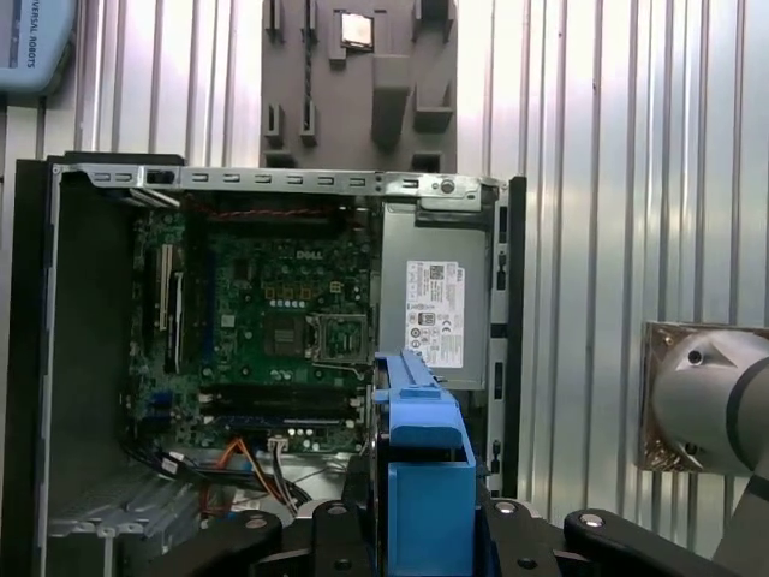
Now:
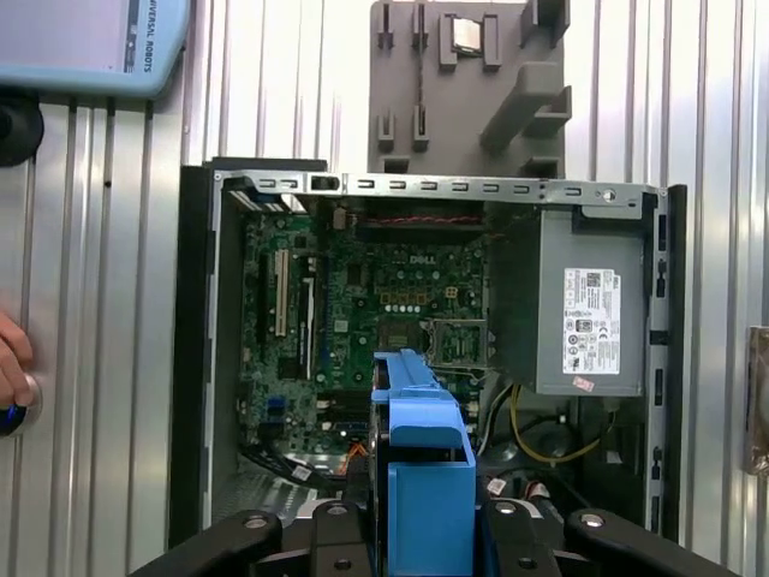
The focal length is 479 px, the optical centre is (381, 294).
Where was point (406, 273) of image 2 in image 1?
[292, 268]
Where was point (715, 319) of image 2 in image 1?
[610, 314]
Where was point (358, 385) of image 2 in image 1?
[245, 379]
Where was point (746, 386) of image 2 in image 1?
[641, 382]
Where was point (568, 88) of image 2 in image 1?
[455, 82]
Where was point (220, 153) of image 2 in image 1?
[113, 149]
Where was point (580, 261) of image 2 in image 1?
[423, 254]
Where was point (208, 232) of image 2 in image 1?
[45, 225]
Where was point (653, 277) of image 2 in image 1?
[493, 269]
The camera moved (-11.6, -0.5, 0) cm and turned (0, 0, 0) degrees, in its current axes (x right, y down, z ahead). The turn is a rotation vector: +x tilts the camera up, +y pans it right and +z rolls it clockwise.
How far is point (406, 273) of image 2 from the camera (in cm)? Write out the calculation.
In image 1: (292, 268)
Lens distortion: small
Corrected for the turn = (292, 268) rotated by (0, 0, 0) degrees = (292, 268)
Disparity in x = 292 − 406 = -114 px
Pixels from centre = 292 − 381 = -89 px
Depth = (focal length × move right − pixels from centre × move ahead) / disparity = (479 × (-11.6) − (-89) × 0) / (-114) = (-5556.4 − 0) / (-114) = -5556.4 / (-114) = 48.7 cm
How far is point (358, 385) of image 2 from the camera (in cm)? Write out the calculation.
In image 1: (245, 379)
Lens distortion: small
Corrected for the turn = (245, 379) rotated by (0, 0, 0) degrees = (245, 379)
Disparity in x = 245 − 358 = -113 px
Pixels from centre = 245 − 381 = -136 px
Depth = (focal length × move right − pixels from centre × move ahead) / disparity = (479 × (-11.6) − (-136) × 0) / (-113) = (-5556.4 − 0) / (-113) = -5556.4 / (-113) = 49.2 cm
